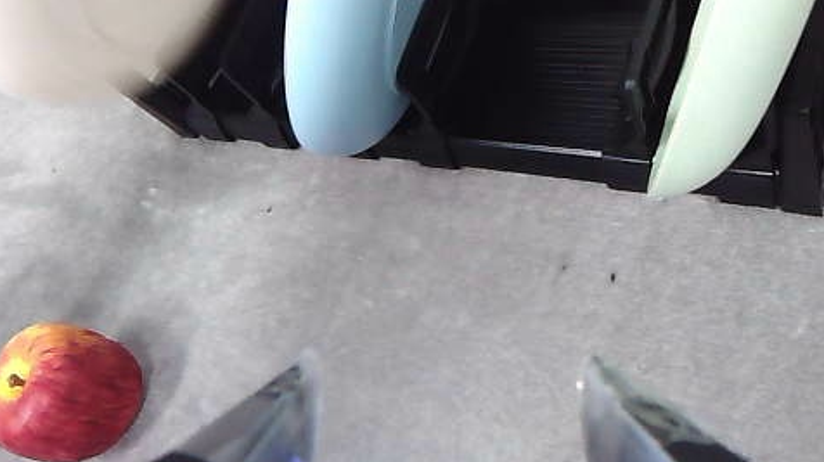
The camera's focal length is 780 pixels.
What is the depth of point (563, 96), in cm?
40.0
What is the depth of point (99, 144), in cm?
56.6
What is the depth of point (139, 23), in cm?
36.4
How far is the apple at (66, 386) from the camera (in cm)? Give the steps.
True size ≈ 6.8 cm
Endpoints: (42, 460), (86, 329)
Size in pixels = √((86 - 42)² + (460 - 329)²) = 138 px
Distance from the camera = focal length · true size / size in pixels = 780 · 6.8 / 138 = 38.4 cm
